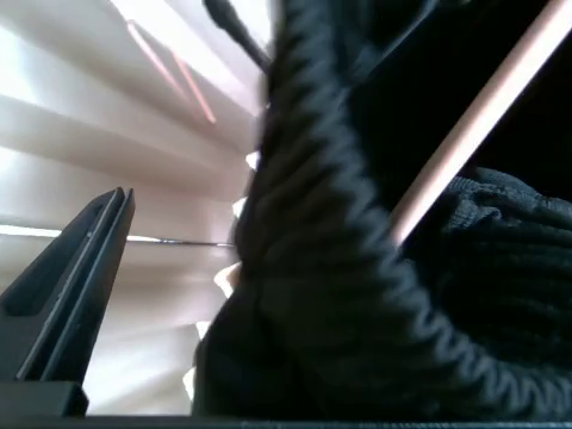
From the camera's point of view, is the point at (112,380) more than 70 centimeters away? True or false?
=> true
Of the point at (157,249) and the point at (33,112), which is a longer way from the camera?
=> point at (157,249)
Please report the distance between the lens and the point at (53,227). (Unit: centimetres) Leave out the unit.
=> 70.0
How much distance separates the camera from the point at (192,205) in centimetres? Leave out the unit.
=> 113.2
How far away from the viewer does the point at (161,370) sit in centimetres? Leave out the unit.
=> 115.2
